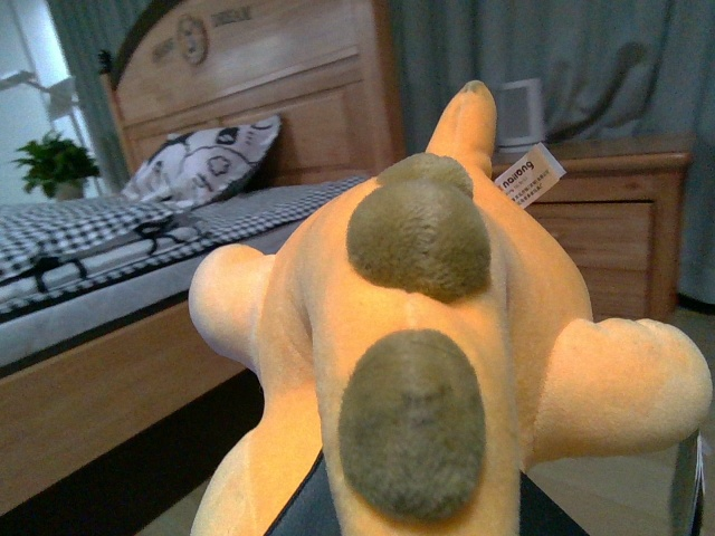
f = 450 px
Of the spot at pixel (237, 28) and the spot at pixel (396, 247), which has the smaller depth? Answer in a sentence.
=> The spot at pixel (396, 247) is closer to the camera.
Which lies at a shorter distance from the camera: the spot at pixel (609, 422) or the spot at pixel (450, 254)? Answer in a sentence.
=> The closer one is the spot at pixel (450, 254).
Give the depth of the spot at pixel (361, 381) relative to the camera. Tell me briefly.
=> Roughly 61 mm from the viewpoint.
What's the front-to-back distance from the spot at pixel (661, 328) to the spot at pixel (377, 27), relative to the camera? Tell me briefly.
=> 939 mm farther.
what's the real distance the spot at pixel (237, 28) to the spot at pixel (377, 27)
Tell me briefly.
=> Just about 506 mm.
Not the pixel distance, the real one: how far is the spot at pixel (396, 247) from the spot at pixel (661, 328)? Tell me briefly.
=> roughly 115 mm
